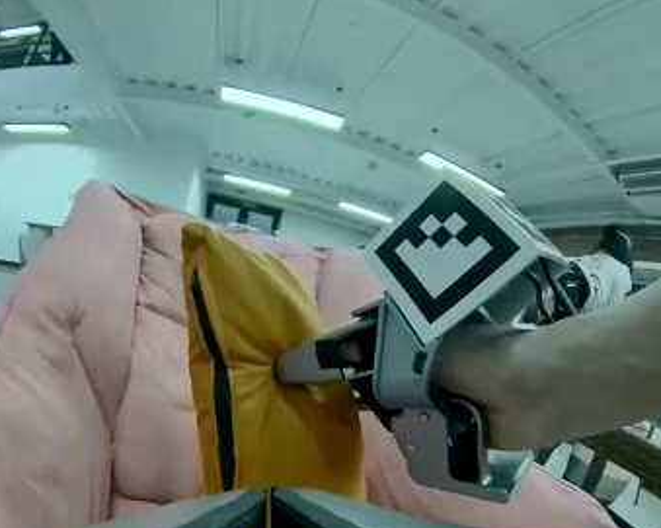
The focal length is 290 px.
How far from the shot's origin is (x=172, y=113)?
3782mm

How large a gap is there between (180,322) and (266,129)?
165.05 inches

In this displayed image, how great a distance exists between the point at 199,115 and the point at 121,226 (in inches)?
166.28

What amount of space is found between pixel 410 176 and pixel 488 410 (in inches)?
191.15

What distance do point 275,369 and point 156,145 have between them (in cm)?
519.5

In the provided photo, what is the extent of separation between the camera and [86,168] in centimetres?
375.9

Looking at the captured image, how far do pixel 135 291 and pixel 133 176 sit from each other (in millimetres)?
4758

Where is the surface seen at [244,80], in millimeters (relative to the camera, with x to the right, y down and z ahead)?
(-853, -2087, 3102)

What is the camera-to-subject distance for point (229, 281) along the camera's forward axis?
0.735ft

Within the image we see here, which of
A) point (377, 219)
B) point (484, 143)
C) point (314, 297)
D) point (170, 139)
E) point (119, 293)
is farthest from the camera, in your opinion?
point (377, 219)

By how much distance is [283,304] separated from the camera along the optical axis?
23.9cm

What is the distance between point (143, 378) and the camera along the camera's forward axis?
1.144ft

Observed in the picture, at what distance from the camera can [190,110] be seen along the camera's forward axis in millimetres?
3663

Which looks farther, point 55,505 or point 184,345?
point 184,345

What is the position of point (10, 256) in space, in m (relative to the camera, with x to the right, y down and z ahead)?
(-5.128, -0.500, 3.214)

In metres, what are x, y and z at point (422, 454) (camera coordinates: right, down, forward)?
(0.056, 0.102, 0.142)

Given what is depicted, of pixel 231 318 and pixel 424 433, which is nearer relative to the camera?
pixel 424 433

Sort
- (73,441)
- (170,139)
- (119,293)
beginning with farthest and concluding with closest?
(170,139), (119,293), (73,441)

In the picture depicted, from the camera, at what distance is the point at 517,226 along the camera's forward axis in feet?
0.409

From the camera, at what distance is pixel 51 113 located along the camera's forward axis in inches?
133.69

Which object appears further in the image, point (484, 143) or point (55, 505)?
point (484, 143)

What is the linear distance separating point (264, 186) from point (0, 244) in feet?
15.468

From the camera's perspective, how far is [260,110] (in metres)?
3.301
